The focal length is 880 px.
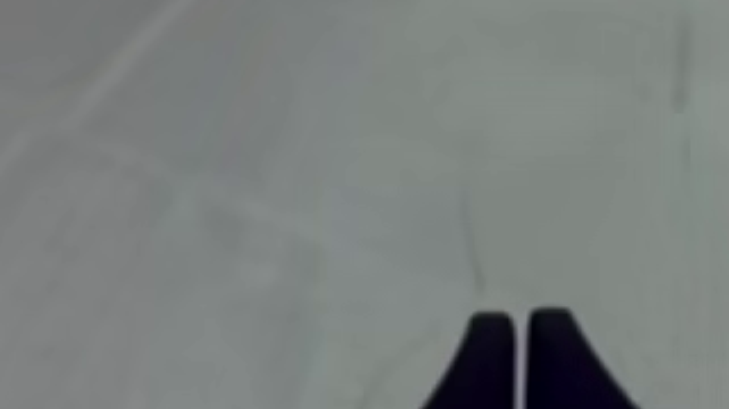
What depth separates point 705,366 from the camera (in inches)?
13.96

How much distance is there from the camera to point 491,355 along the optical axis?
0.111 metres

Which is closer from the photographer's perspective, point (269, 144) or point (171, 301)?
point (171, 301)

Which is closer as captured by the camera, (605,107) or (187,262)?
(187,262)

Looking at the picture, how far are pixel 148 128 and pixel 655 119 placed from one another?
0.272 metres

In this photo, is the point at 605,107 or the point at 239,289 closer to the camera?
the point at 239,289

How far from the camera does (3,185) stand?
372mm

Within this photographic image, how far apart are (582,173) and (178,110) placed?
202mm

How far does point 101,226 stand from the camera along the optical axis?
1.196 ft

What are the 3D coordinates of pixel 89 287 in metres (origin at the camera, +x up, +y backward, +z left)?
(-0.033, -0.343, 0.112)

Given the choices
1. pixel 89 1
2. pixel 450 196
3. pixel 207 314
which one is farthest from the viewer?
pixel 89 1

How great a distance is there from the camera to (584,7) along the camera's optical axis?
537 millimetres

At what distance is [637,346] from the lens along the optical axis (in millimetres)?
360

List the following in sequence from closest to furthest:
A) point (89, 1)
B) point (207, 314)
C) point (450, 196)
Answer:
1. point (207, 314)
2. point (450, 196)
3. point (89, 1)

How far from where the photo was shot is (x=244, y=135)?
16.36 inches

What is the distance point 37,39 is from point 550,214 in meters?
0.280

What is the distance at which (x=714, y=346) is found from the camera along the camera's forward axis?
363 mm

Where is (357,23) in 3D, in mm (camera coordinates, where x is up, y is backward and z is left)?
(101, -487, 5)

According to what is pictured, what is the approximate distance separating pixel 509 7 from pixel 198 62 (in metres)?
0.196

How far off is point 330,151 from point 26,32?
0.594ft

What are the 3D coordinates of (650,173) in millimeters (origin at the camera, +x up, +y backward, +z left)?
(16, -436, -147)

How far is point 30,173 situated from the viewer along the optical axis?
1.246ft

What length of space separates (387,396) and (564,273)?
10.7cm
